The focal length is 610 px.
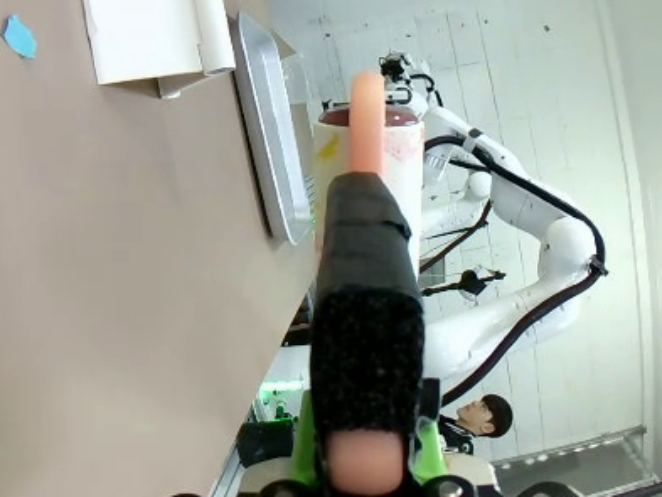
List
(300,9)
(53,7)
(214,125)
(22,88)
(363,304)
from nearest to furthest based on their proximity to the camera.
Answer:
1. (363,304)
2. (22,88)
3. (53,7)
4. (214,125)
5. (300,9)

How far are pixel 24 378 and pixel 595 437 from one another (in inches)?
184.85

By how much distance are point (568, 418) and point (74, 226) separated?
4.512 m

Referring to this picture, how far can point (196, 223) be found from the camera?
0.585m

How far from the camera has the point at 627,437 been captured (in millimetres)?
4127

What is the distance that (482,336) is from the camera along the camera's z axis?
1.091 metres

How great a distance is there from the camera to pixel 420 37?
385.3cm

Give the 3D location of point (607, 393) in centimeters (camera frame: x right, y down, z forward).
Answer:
(203.7, 108.0, 412.3)

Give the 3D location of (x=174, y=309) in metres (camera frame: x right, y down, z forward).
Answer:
(-0.129, 0.051, 0.494)

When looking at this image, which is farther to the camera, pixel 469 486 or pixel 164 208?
pixel 164 208

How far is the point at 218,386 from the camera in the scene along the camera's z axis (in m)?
0.561

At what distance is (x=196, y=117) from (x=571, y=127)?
364.7 centimetres

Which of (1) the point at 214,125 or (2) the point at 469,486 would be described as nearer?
(2) the point at 469,486

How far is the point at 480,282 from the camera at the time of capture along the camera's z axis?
9.213ft

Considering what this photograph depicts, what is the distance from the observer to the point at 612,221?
3.841 m

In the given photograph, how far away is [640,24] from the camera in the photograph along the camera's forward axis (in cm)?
302.6

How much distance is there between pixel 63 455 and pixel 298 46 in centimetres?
400.0
